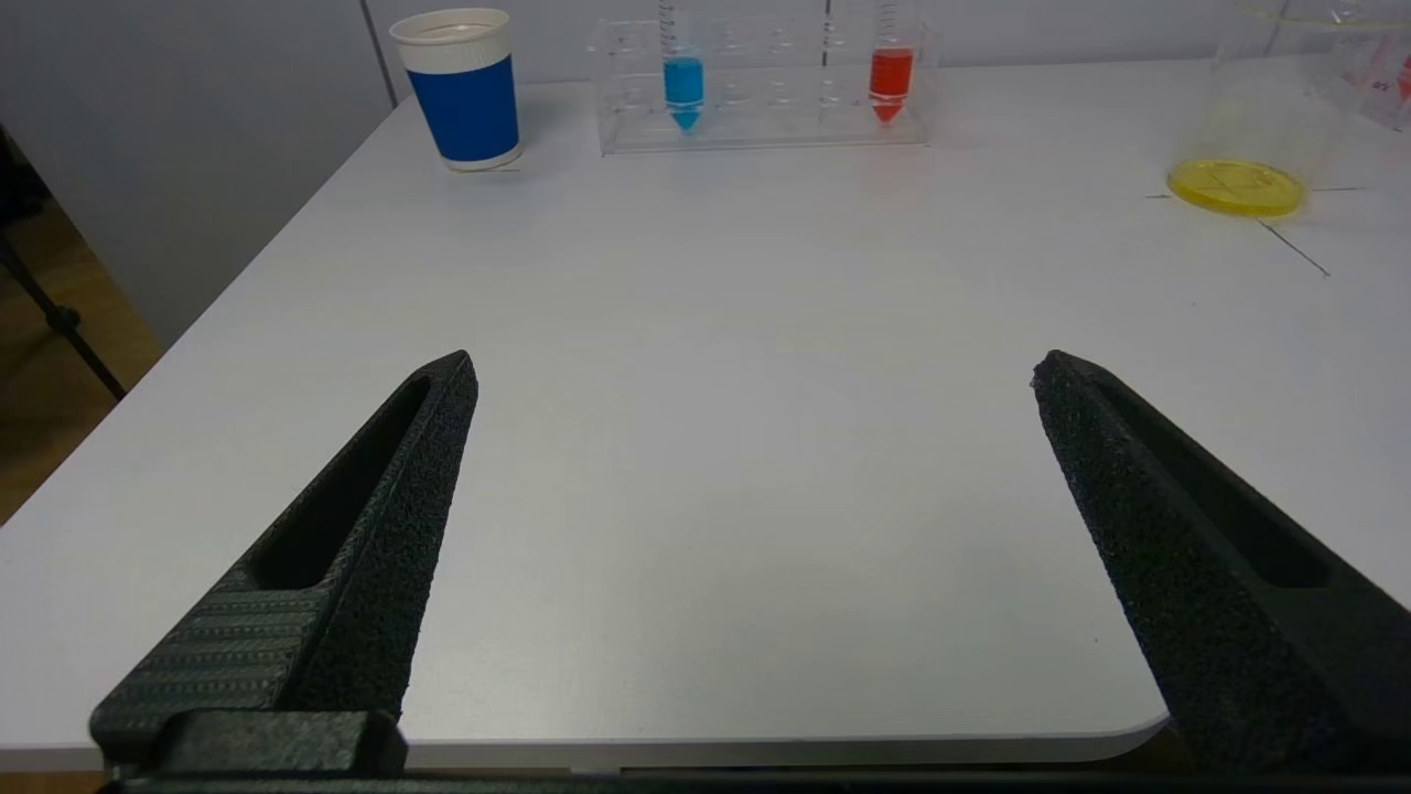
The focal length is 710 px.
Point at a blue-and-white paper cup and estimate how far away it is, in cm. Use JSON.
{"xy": [453, 42], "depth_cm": 45.6}
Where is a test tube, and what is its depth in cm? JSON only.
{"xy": [684, 75], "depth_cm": 50.6}
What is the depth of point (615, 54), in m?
0.594
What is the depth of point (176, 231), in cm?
82.3
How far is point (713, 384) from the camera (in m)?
0.328
